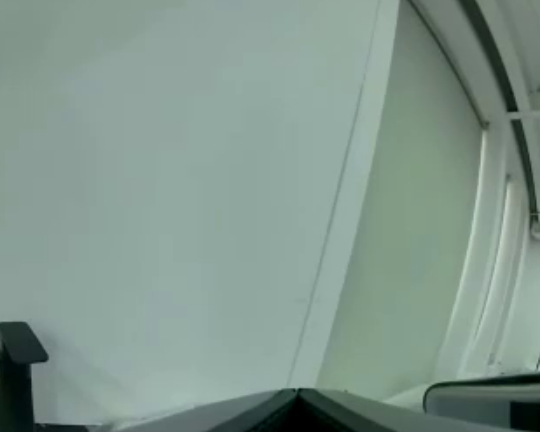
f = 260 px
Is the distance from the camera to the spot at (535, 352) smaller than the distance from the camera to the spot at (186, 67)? No
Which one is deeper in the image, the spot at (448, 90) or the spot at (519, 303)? That's the spot at (519, 303).
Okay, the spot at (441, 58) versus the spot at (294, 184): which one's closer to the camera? Closer: the spot at (294, 184)
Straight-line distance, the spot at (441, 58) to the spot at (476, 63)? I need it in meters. It comes to 0.35 metres.
